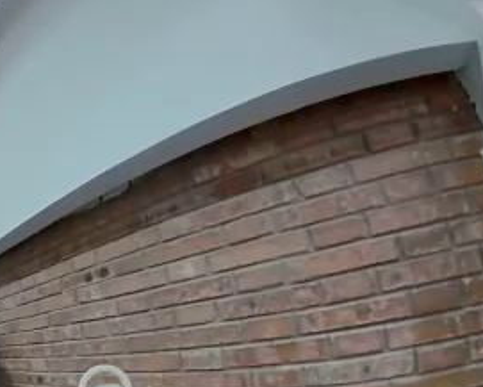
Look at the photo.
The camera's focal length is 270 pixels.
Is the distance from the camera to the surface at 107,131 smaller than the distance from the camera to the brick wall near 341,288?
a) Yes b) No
b)
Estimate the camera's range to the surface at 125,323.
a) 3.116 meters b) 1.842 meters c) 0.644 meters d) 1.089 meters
c)
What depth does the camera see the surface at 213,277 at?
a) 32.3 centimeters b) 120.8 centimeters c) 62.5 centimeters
c)
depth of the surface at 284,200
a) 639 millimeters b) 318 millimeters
a)
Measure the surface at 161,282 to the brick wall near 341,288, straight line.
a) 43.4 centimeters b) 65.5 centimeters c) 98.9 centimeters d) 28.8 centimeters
a)
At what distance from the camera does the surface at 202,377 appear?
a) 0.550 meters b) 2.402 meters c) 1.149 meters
a)
